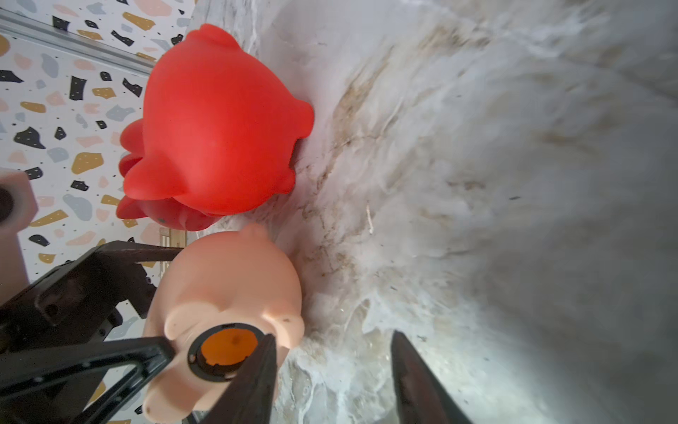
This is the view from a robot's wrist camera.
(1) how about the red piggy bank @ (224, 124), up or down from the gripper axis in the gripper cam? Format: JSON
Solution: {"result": "up"}
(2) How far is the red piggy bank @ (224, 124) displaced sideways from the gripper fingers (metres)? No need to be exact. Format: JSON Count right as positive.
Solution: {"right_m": -0.07}
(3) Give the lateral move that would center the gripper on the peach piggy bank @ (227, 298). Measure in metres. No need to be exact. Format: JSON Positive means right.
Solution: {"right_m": -0.06}
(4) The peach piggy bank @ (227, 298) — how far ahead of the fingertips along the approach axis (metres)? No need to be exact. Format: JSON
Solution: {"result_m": 0.03}
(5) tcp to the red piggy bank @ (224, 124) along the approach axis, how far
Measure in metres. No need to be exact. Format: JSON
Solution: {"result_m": 0.08}
